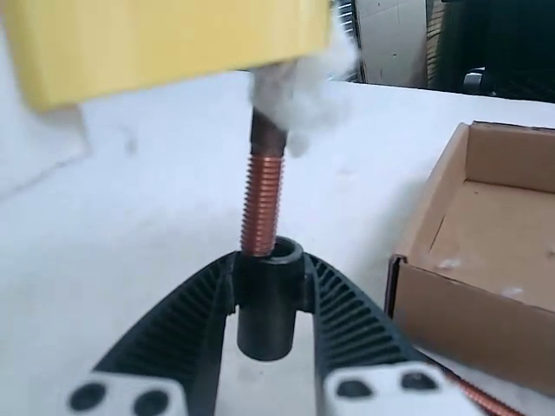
* **farthest of the point at column 529, row 198 and the sleeve located at column 267, row 315:** point at column 529, row 198
* **camera proximity the point at column 298, row 336 vs the point at column 310, row 247:** point at column 298, row 336
* **estimated depth of the point at column 15, row 318 (mm):** 208
